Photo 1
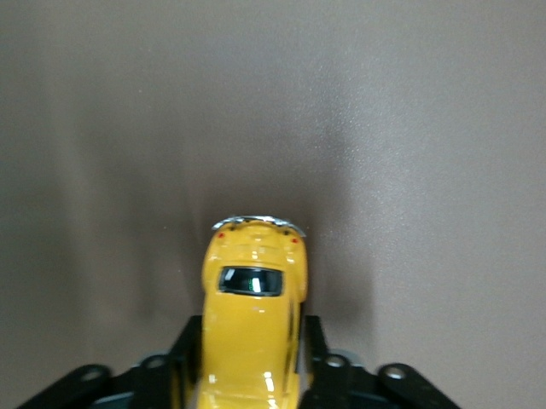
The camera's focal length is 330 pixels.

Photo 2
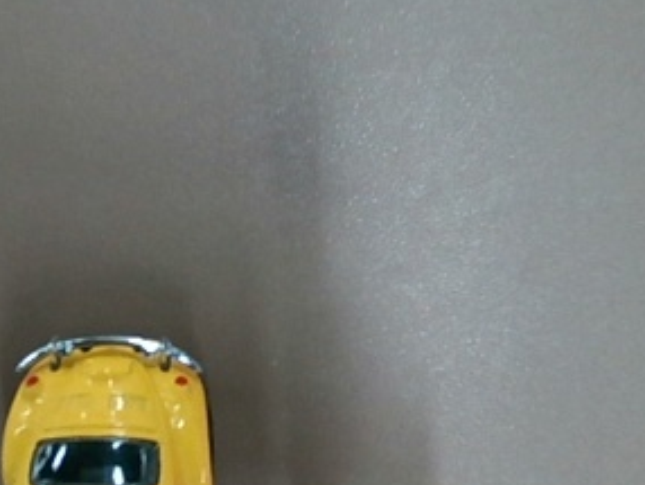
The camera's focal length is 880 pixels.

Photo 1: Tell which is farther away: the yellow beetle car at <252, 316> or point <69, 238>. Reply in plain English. Between point <69, 238> and the yellow beetle car at <252, 316>, the one that lies farther from the camera is point <69, 238>.
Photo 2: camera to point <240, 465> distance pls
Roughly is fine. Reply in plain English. From the lens, point <240, 465> is about 197 millimeters away.
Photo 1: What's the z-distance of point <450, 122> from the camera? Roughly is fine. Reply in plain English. The depth of point <450, 122> is 140 millimeters.
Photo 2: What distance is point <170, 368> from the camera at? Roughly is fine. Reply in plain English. Point <170, 368> sits 179 millimeters from the camera.
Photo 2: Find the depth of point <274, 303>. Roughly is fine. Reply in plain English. Point <274, 303> has a depth from the camera of 195 millimeters.
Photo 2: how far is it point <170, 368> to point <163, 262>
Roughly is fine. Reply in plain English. The direct distance between point <170, 368> and point <163, 262> works out to 26 millimeters.
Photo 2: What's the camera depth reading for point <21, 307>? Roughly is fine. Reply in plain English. From the lens, point <21, 307> is about 191 millimeters away.
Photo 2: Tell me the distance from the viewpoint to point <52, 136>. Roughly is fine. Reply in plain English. The distance between the lens and point <52, 136> is 189 millimeters.
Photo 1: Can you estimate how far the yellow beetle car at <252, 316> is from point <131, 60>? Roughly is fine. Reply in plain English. The distance separating point <131, 60> and the yellow beetle car at <252, 316> is roughly 119 millimeters.
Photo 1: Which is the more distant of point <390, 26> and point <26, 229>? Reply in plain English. For point <390, 26> versus point <26, 229>, the deeper object is point <26, 229>.
